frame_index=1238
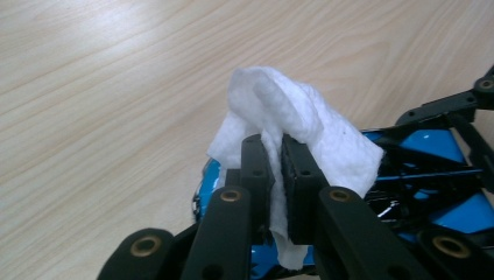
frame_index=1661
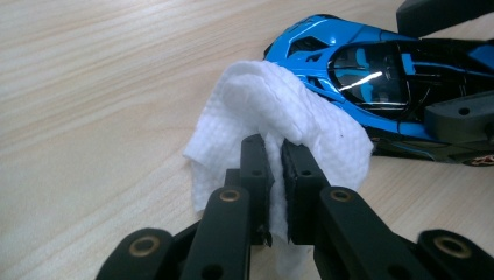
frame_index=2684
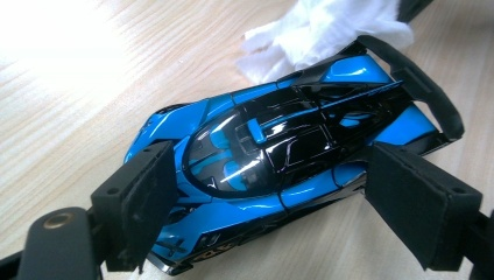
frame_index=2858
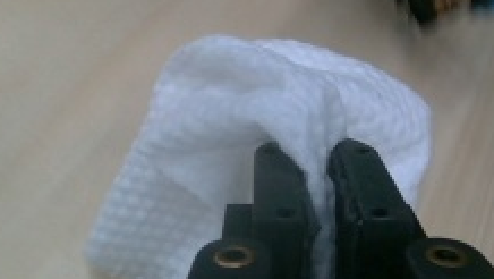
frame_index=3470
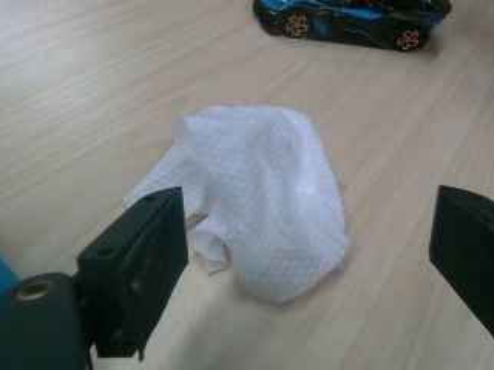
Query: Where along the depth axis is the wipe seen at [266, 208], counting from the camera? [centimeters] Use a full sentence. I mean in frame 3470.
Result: From where the picture was taken, the wipe seen at [266, 208] is about 14.0 cm away.
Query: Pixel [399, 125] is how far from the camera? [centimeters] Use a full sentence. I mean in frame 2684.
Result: The photo places pixel [399, 125] at a depth of 9.8 cm.
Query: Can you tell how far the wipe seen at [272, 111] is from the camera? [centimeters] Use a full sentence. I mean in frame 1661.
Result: Relative to the camera, the wipe seen at [272, 111] sits at a depth of 8.1 cm.
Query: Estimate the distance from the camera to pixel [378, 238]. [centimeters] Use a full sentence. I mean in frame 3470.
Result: The z-distance from the camera to pixel [378, 238] is 16.3 cm.
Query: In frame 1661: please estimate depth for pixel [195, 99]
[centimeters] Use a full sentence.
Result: The distance between the camera and pixel [195, 99] comes out to 12.6 cm.
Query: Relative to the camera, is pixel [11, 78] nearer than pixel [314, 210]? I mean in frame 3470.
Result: No.
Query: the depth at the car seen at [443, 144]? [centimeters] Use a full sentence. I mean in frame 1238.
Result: The camera sees the car seen at [443, 144] at a depth of 13.3 cm.
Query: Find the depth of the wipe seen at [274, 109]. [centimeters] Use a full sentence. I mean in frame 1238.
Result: From the lens, the wipe seen at [274, 109] is about 9.2 cm away.
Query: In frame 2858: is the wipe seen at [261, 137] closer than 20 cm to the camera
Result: Yes.
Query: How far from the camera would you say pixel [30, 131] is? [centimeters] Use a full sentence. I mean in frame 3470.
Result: Pixel [30, 131] lies at roughly 18.5 cm from the camera.
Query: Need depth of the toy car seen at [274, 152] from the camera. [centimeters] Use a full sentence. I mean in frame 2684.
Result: Seen from the camera, the toy car seen at [274, 152] lies at a depth of 8.9 cm.
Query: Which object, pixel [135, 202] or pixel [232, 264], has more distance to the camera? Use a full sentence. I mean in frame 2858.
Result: Of pixel [135, 202] and pixel [232, 264], the one with the larger depth is pixel [135, 202].
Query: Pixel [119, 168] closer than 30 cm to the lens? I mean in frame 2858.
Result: Yes.
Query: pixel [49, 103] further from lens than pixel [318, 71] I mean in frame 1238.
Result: No.
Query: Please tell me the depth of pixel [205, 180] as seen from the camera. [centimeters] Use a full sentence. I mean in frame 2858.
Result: Pixel [205, 180] lies at roughly 10.6 cm from the camera.
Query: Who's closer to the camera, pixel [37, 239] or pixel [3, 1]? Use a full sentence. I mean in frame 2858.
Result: Comparing pixel [37, 239] and pixel [3, 1], the smaller distance from the camera belongs to pixel [37, 239].
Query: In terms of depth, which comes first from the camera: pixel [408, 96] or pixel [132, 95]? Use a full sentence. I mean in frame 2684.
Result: Depth-wise, of pixel [408, 96] and pixel [132, 95], the nearer is pixel [408, 96].
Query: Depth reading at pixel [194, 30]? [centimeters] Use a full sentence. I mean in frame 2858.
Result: The photo places pixel [194, 30] at a depth of 18.0 cm.
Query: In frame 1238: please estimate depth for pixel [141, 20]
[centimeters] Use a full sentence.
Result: The z-distance from the camera to pixel [141, 20] is 18.7 cm.
